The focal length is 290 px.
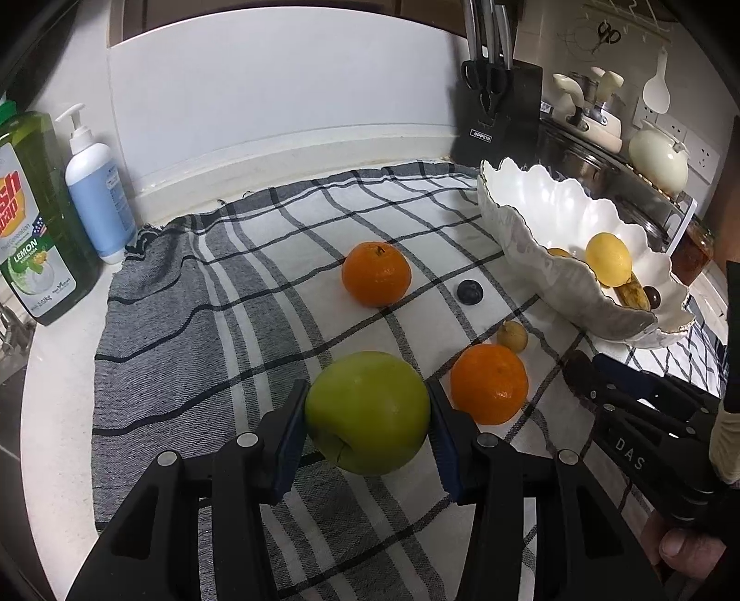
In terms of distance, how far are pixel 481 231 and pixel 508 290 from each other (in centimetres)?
9.2

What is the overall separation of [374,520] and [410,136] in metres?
0.481

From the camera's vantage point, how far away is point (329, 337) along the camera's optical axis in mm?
183

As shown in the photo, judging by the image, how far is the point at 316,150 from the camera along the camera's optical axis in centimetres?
33.4

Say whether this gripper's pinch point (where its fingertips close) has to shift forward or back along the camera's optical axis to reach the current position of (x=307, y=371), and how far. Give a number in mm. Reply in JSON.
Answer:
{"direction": "forward", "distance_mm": 35}

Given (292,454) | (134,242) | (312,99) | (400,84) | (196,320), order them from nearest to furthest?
(292,454) < (196,320) < (134,242) < (312,99) < (400,84)

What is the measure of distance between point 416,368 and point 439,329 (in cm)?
3.6

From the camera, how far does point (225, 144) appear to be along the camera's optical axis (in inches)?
10.83

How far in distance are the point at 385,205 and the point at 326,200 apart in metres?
0.065

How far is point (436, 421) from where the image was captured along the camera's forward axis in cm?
9.0

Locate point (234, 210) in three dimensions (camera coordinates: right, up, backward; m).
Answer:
(-0.143, 0.112, -0.270)

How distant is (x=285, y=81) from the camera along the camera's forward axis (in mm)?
252

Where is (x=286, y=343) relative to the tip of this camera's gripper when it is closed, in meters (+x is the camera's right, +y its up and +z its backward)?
(-0.051, 0.016, -0.047)

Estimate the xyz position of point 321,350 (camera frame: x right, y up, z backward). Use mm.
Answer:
(-29, -23, -176)

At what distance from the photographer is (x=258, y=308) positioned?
19.5 centimetres

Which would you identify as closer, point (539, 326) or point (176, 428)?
point (176, 428)

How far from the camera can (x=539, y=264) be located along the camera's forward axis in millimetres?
175

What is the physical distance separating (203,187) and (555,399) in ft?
1.355

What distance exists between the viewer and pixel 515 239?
18.5cm

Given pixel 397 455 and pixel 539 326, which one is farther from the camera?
pixel 539 326

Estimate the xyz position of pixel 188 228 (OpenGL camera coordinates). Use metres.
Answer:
(-0.186, 0.089, -0.245)

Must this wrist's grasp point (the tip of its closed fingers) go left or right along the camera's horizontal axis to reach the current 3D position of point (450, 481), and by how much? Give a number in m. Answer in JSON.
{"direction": "right", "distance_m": 0.024}

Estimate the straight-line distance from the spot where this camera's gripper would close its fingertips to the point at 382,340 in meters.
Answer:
0.058

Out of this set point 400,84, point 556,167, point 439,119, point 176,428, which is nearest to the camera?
point 176,428

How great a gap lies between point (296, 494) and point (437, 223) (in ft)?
0.895

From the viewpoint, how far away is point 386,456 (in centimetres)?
8.8

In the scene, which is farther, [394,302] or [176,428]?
[394,302]
